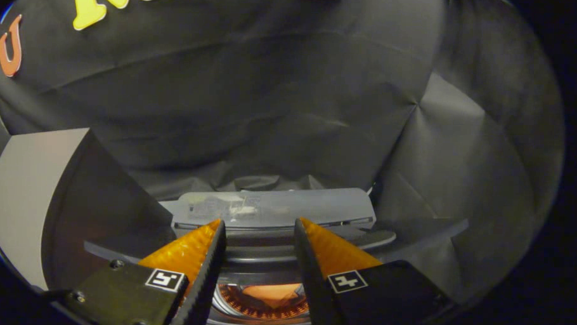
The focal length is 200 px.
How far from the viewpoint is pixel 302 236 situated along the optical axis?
0.132 meters

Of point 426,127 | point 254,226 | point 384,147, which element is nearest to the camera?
point 254,226

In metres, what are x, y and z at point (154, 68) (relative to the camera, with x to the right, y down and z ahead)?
(-0.343, -0.271, 0.386)

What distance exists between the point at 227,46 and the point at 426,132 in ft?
1.961

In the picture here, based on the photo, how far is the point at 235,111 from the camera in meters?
0.621

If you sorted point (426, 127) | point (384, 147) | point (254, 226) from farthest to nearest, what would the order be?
point (384, 147)
point (426, 127)
point (254, 226)

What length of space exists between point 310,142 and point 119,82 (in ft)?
2.328

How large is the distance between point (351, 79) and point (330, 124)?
0.690 feet

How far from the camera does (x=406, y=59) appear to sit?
0.408 meters

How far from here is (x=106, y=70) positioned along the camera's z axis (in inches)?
12.47

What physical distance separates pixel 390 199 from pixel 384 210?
0.222 feet

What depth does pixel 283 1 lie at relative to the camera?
1.039 ft

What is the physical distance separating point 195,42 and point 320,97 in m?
0.412

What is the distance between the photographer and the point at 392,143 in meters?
0.638

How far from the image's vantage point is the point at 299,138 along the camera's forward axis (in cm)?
78.1

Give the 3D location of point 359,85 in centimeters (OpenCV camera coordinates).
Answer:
(21.3, -24.9, 53.0)

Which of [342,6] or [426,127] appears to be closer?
[342,6]

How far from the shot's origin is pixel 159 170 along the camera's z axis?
89.6cm

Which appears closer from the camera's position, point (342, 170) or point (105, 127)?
point (105, 127)

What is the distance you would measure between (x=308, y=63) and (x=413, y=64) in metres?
0.306

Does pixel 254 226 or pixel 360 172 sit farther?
pixel 360 172

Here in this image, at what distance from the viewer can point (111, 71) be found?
327 millimetres

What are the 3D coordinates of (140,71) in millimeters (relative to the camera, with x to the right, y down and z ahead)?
(-385, -264, 375)
